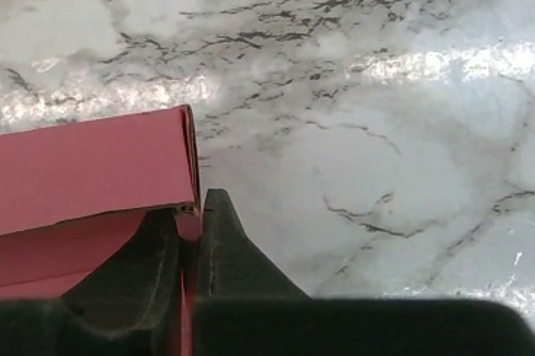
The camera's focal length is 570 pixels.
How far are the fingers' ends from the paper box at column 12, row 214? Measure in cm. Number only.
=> 5.9
